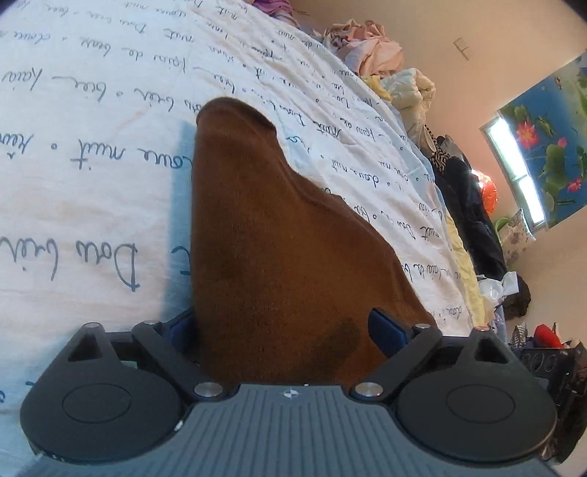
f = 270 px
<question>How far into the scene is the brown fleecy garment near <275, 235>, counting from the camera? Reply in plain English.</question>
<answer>Roughly 14.8 centimeters from the viewpoint.</answer>
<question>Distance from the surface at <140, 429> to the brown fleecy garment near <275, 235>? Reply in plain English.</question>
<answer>My estimate is 11.7 centimeters.</answer>
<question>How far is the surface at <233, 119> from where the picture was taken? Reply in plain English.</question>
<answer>Looks like 17.0 centimeters.</answer>
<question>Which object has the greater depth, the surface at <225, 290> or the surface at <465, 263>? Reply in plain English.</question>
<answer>The surface at <465, 263> is more distant.</answer>
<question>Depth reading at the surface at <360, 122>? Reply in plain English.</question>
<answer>It's 43.5 centimeters away.</answer>
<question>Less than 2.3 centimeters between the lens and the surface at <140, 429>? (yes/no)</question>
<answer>no</answer>
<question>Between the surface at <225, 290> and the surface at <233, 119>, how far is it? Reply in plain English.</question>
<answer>About 11.8 centimeters apart.</answer>
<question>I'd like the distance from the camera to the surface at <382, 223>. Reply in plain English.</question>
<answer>Around 32.5 centimeters.</answer>
